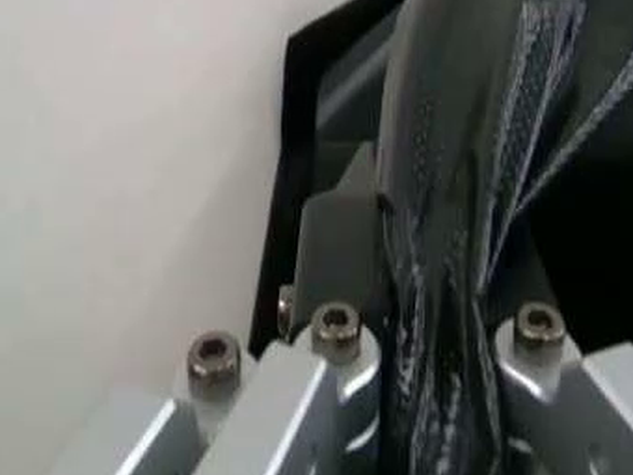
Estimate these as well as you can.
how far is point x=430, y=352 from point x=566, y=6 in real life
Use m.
Around 0.050 m
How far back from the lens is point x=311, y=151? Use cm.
Around 31.6 cm
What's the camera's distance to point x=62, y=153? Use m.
Around 0.307 m
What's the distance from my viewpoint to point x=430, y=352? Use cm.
Around 9.4 cm
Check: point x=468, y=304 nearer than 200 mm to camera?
Yes
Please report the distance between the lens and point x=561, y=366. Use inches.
Around 3.3 in
